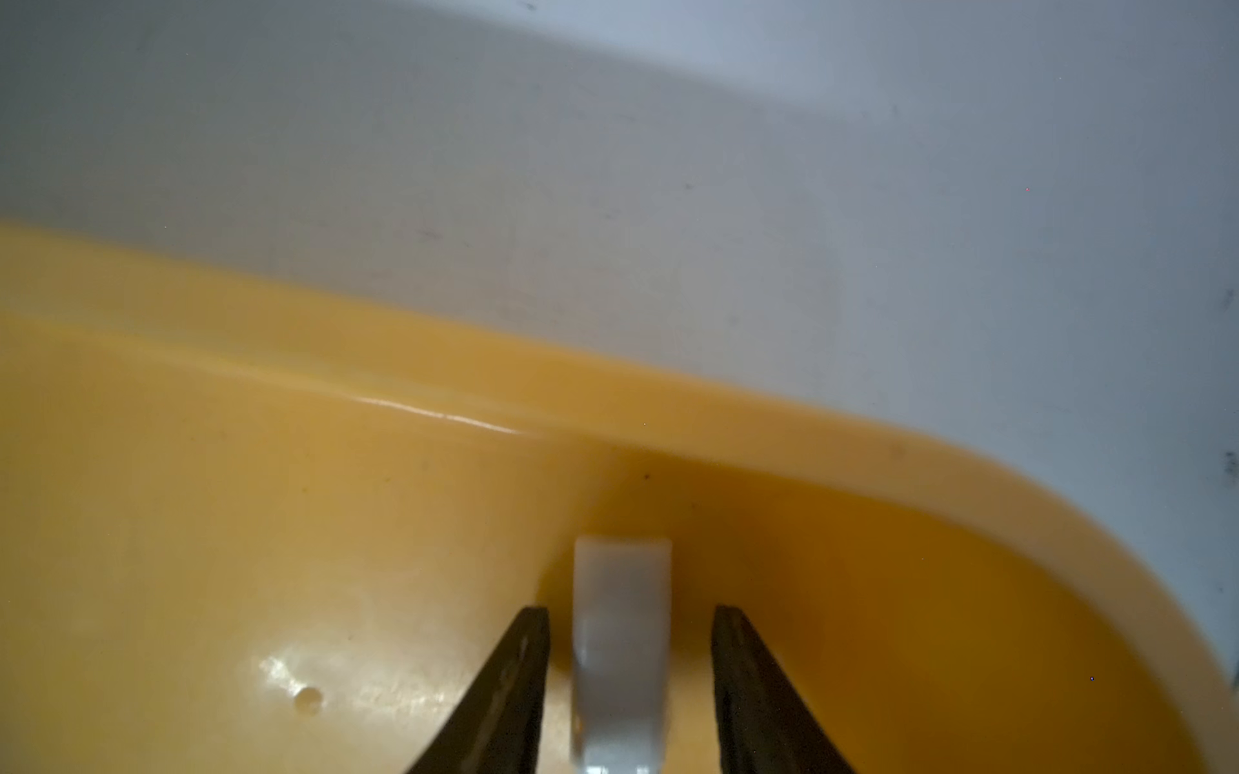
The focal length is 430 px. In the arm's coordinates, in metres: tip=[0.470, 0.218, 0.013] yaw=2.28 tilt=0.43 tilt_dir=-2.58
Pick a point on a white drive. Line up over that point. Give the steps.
White drive: at (620, 669)
Spot straight below the gripper: (620, 633)
Error right in the picture ≈ 0.000 m
Error up in the picture ≈ -0.004 m
Picture right, in the arm's axes = (cos(yaw), sin(yaw)) = (cos(2.28), sin(2.28)) = (-0.651, 0.759)
Picture up, in the arm's axes = (-sin(yaw), cos(yaw)) = (-0.759, -0.651)
Move = error right · picture right + error up · picture up = 0.000 · (-0.651, 0.759) + (-0.004) · (-0.759, -0.651) = (0.003, 0.003) m
New position = tip + move = (0.470, 0.218) + (0.003, 0.003) = (0.473, 0.221) m
Length of the move = √(0.003² + 0.003²) = 0.004 m
Lined up already (within 0.02 m)? 0.004 < 0.02, so yes
